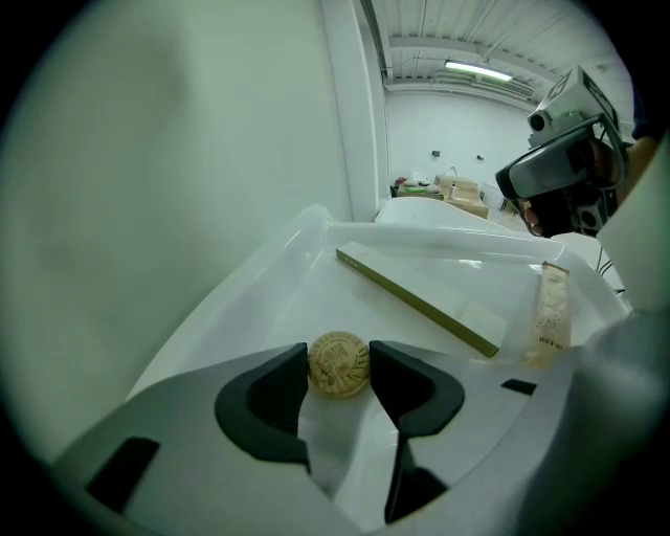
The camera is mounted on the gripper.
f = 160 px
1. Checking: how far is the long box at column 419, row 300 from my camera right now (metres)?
Estimated at 0.130 m.
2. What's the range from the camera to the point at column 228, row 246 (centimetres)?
Looks like 24.7 cm.
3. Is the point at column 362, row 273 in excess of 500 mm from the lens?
no
